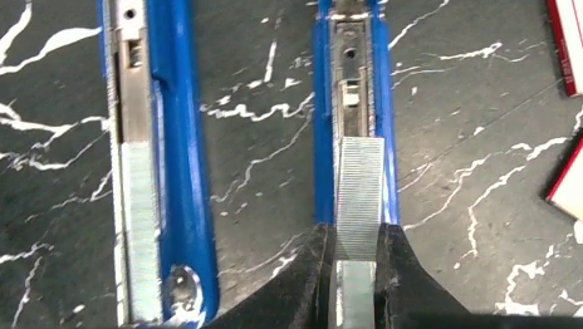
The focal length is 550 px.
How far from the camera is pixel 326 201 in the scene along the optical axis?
221 millimetres

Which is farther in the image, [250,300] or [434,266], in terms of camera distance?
[434,266]

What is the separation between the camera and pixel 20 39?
0.257 m

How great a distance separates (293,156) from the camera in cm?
23.8

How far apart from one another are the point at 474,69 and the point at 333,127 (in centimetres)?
7.0

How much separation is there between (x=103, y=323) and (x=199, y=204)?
6.6cm

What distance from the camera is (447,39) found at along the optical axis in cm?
23.1

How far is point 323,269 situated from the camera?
0.354 ft

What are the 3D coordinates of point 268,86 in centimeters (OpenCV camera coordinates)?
(-0.9, -3.4, 24.1)

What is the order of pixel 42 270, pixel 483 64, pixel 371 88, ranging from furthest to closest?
pixel 42 270 > pixel 483 64 > pixel 371 88

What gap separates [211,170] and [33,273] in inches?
3.40

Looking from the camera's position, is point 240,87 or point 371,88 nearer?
point 371,88

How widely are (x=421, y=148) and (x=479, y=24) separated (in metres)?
0.061

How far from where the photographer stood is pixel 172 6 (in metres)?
0.239

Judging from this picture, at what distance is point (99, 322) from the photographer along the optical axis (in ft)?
0.804

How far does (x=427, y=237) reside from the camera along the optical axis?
22.7cm

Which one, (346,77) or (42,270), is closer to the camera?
(346,77)

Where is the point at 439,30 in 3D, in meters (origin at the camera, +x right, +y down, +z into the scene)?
(0.065, -0.059, 0.232)

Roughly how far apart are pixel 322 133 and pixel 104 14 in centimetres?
9.4

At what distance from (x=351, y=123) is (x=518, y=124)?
77mm

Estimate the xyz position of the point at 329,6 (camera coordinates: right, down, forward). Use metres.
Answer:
(0.016, -0.063, 0.218)

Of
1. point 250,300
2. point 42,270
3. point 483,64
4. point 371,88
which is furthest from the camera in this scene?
point 42,270

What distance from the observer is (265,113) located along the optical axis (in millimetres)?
240
